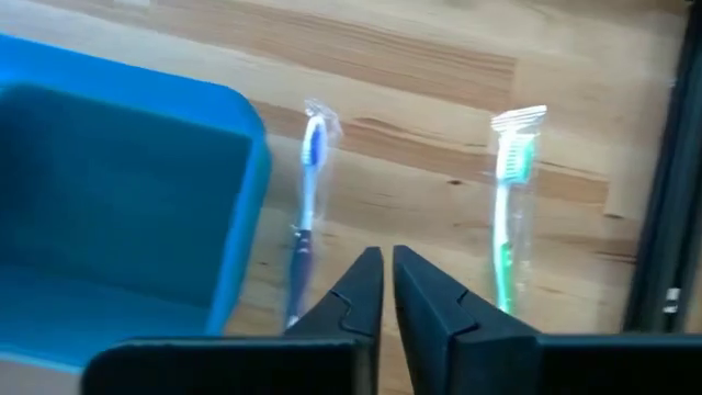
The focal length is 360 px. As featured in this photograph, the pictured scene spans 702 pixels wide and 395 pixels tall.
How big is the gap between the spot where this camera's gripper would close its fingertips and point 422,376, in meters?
0.04

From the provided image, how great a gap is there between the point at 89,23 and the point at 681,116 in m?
0.37

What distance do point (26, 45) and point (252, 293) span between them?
0.520 feet

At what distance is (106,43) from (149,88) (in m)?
0.08

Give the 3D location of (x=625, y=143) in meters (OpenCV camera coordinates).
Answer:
(0.171, -0.035, 0.225)

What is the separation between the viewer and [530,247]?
22.3cm

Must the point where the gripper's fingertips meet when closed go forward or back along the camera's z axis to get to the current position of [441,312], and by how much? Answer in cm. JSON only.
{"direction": "back", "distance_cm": 4.4}

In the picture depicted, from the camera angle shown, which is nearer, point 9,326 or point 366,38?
point 9,326

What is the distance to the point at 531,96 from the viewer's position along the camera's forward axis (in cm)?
22.3

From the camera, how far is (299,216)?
216 millimetres

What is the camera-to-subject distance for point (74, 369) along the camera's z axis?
0.15 meters

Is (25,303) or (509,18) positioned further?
(509,18)

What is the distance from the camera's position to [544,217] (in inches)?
8.78

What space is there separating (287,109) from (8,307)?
0.570ft

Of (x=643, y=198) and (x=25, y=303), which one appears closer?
(x=25, y=303)

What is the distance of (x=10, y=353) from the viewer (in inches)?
5.72

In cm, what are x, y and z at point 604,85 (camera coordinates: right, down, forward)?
(15.7, -7.2, 22.5)

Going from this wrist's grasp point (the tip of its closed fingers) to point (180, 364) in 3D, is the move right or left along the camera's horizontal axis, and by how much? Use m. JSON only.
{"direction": "left", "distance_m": 0.028}

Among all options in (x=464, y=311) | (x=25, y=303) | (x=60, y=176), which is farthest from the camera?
(x=60, y=176)

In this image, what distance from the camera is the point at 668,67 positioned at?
0.742 ft

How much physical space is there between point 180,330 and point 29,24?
20.3cm

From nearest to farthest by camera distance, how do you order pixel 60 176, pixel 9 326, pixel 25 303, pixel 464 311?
1. pixel 464 311
2. pixel 9 326
3. pixel 25 303
4. pixel 60 176

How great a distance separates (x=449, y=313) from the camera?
0.07m

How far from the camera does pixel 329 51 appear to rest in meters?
0.22

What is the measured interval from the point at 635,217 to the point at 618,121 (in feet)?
0.20

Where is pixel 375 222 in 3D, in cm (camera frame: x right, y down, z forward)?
(1.1, 1.5, 21.8)

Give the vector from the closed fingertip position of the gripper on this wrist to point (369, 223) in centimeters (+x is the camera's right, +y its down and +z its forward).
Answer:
(-0.4, -0.3, 10.9)
